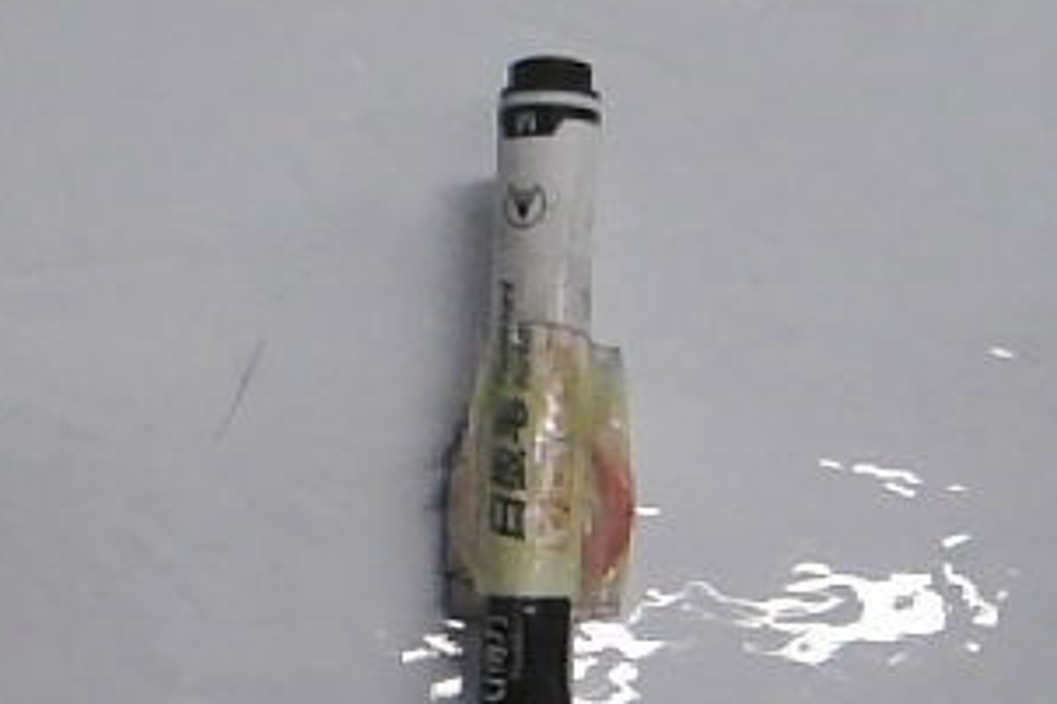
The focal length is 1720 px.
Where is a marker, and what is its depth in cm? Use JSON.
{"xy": [533, 537], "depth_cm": 24.2}
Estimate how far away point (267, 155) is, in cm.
26.3
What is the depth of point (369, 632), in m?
0.27
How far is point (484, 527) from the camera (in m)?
0.25
